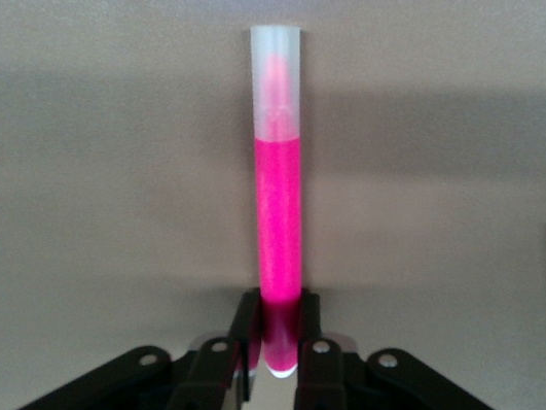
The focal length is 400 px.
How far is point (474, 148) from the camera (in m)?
0.14
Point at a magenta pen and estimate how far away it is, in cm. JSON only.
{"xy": [276, 43], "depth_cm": 12.2}
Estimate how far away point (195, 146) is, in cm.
14.0
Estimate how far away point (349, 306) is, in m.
0.16
